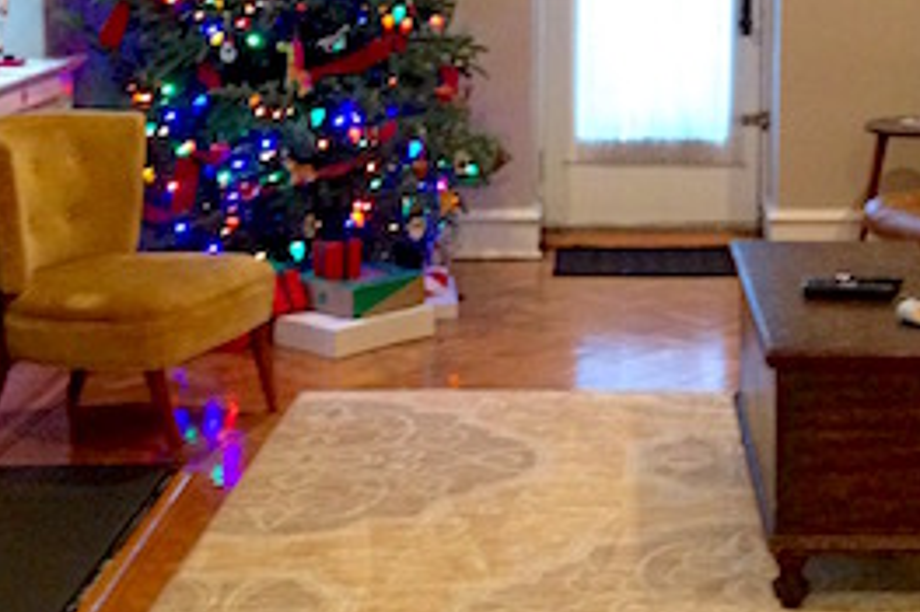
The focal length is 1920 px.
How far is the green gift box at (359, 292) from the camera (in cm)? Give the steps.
Edge pixels: (309, 302), (425, 281)
True size parallel to the image plane: about 34.6 cm
Size in the image = sqrt((425 - 309)^2 + (302 - 281)^2) = 118 px
Depth = focal length * true size / size in the image = 1920 * 34.6 / 118 = 563.0 cm
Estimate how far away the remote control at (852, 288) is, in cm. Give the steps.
Edge pixels: (802, 286), (902, 286)
True size parallel to the image plane: about 21.4 cm
Size in the image = 902 - 802 = 100 px
Depth = focal length * true size / size in the image = 1920 * 21.4 / 100 = 410.9 cm
